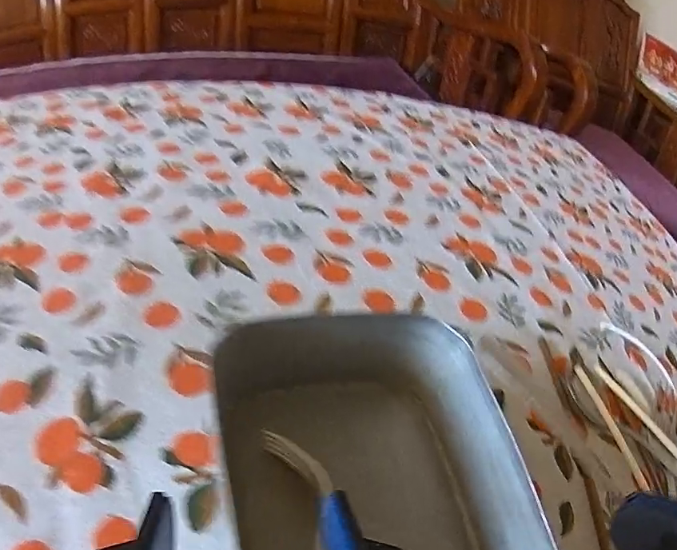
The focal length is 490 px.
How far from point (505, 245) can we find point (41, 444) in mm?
382

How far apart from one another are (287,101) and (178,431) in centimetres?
46.2

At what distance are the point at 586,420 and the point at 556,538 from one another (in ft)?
0.305

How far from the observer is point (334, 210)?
39.4 centimetres

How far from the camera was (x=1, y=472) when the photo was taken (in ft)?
0.576

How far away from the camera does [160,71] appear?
0.946m

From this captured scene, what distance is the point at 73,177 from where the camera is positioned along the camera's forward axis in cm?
37.6

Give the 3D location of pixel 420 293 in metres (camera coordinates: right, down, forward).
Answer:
(0.057, 0.012, 0.337)

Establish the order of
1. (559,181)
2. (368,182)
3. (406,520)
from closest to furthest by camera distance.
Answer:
(406,520)
(368,182)
(559,181)

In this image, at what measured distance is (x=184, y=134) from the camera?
0.462 m

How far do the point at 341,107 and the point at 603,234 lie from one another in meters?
0.342

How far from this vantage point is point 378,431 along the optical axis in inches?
9.46

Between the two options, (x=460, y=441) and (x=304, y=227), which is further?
(x=304, y=227)

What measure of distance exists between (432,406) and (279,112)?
1.335ft

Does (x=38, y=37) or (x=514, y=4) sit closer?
(x=38, y=37)

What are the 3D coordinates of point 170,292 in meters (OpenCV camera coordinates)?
(-0.101, 0.009, 0.288)

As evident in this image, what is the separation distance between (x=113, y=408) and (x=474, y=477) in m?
0.181

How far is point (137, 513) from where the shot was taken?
18.1cm

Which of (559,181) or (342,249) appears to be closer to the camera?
(342,249)

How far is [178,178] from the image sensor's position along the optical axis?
0.393 m

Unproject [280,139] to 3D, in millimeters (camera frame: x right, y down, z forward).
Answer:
(-53, -138, 484)

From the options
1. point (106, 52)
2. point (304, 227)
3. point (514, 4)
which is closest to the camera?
point (304, 227)

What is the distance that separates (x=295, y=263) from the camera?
0.333m
